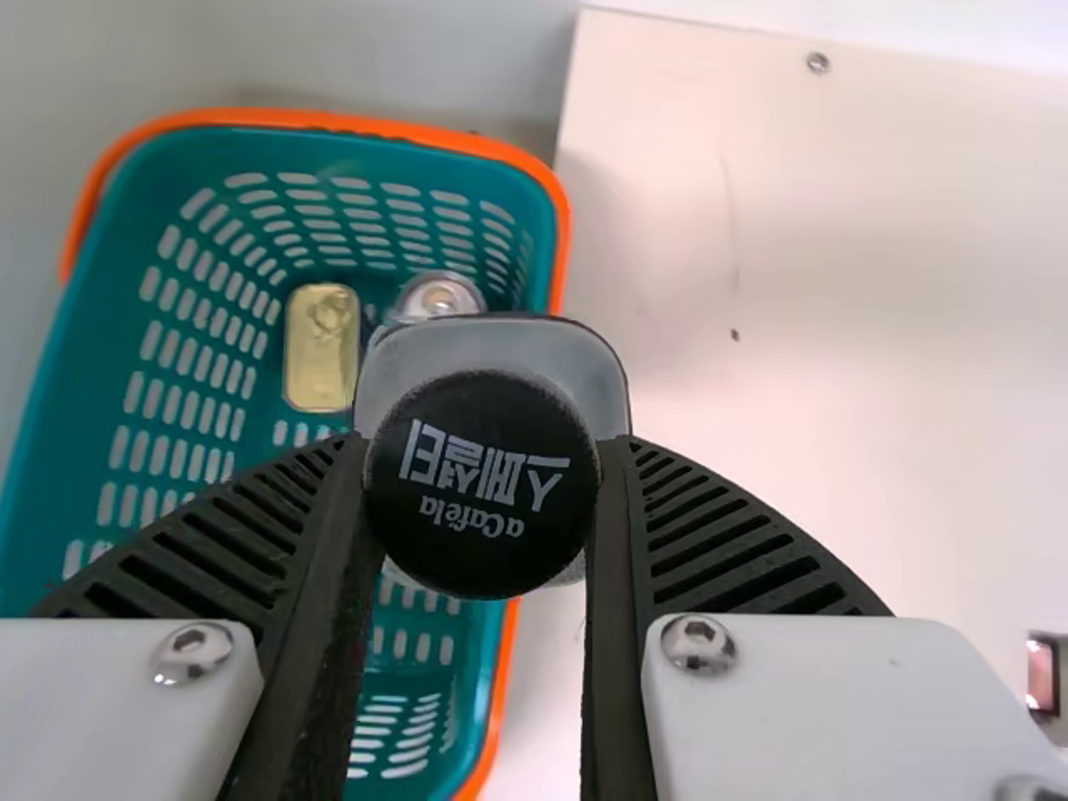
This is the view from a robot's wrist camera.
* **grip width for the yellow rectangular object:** 0.05 m
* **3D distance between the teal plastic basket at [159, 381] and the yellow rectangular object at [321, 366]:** 0.11 m
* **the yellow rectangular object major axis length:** 0.10 m
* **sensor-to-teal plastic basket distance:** 0.42 m
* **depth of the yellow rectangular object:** 0.49 m
